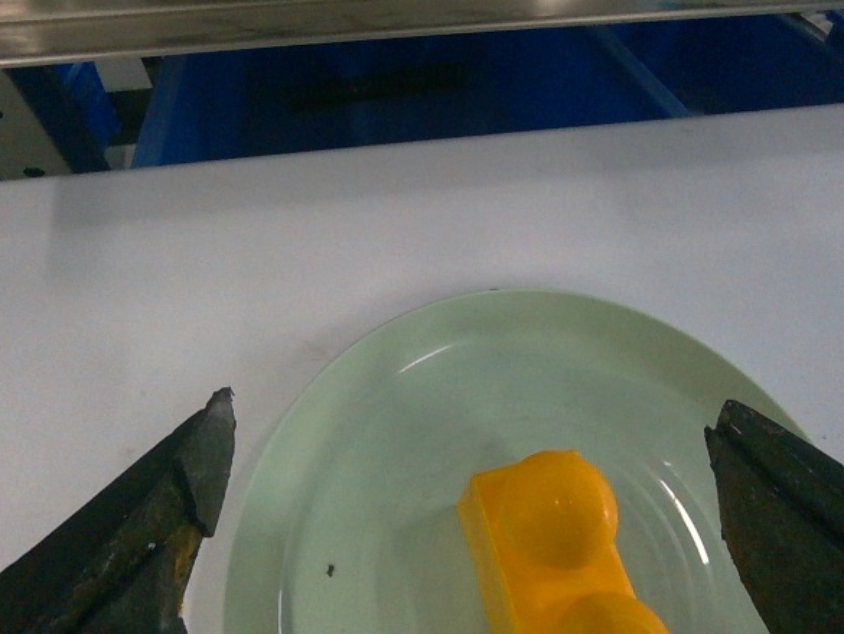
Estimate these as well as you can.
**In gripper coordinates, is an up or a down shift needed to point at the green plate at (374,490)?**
Down

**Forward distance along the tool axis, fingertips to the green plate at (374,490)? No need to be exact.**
Around 0.05 meters

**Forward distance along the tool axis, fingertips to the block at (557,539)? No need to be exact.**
Around 0.01 meters

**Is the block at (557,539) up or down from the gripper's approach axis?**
Down

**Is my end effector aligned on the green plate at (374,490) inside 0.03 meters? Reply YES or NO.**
NO

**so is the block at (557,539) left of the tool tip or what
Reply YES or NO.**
NO

